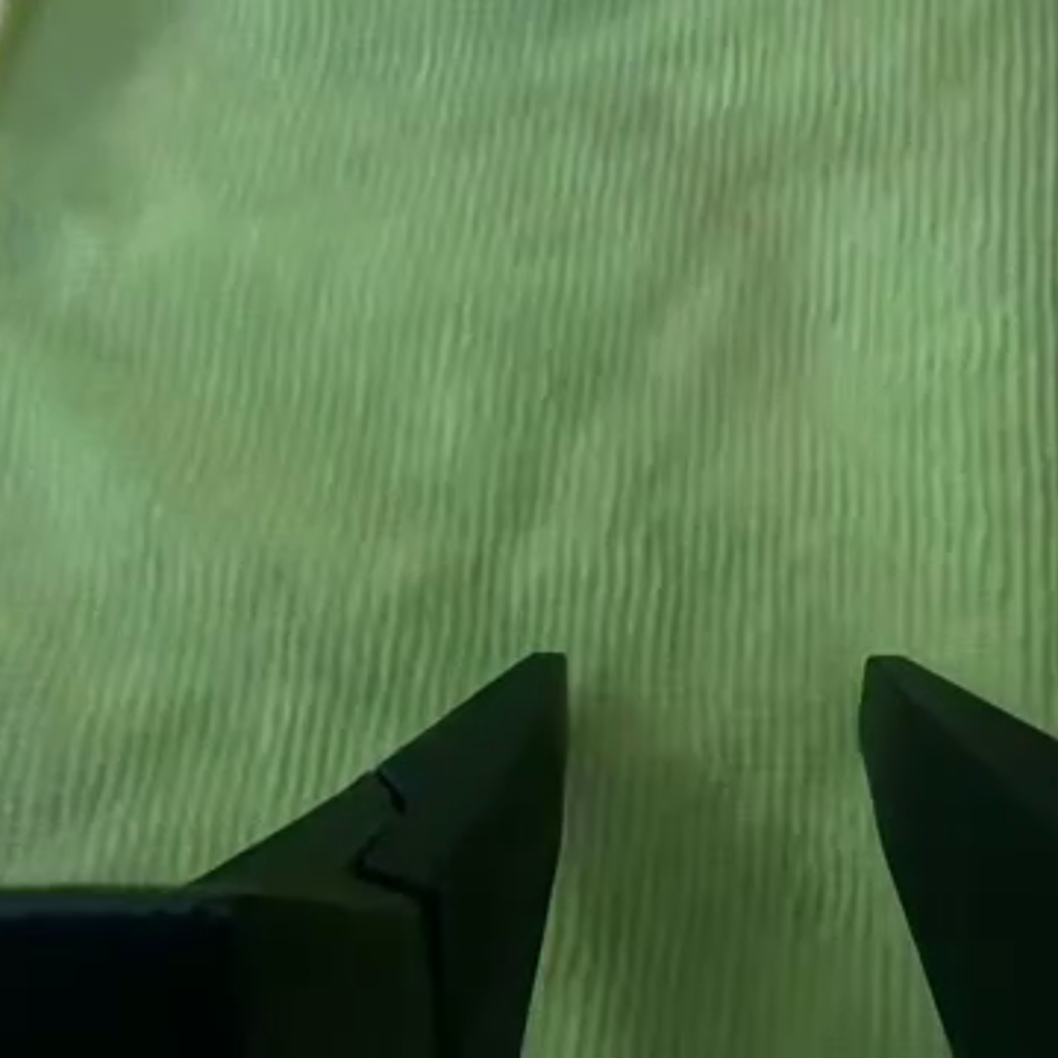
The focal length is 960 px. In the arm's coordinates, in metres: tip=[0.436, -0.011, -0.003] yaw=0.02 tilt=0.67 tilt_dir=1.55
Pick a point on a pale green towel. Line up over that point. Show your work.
Pale green towel: at (498, 327)
Where the gripper would land: (731, 704)
Offset right in the image: about -0.029 m
Offset up in the image: about 0.048 m
Image right, in the arm's axes = (cos(yaw), sin(yaw)) = (cos(0.02), sin(0.02)) = (1.000, 0.020)
Image up, in the arm's axes = (-sin(yaw), cos(yaw)) = (-0.020, 1.000)
Move = offset right * image right + offset up * image up = -0.029 * (1.000, 0.020) + 0.048 * (-0.020, 1.000) = (-0.030, 0.047) m
New position = tip + move = (0.436, -0.011) + (-0.030, 0.047) = (0.406, 0.036) m
Length of the move = sqrt((-0.030)^2 + 0.047^2) = 0.056 m
Lined up before moving (within 0.02 m)? 0.056 >= 0.02, so no
